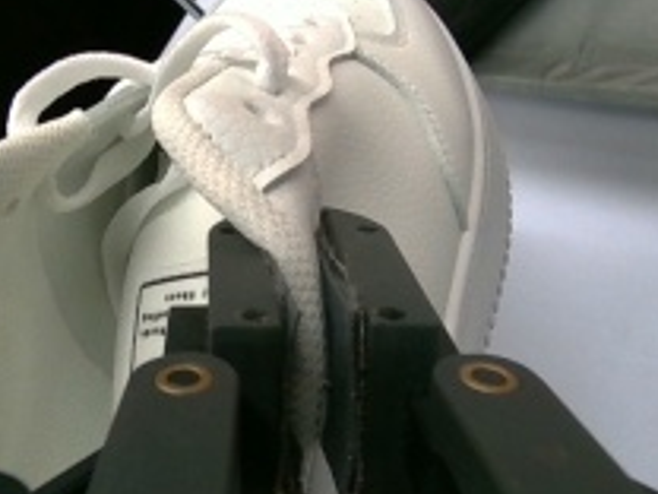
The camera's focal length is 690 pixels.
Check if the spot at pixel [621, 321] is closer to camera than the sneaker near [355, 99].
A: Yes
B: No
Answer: B
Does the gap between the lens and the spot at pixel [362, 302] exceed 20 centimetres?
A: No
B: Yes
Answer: A
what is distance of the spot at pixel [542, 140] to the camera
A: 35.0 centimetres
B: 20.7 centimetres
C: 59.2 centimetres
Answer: A
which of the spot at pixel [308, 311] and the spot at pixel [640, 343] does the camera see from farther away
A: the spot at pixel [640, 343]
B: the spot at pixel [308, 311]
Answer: A
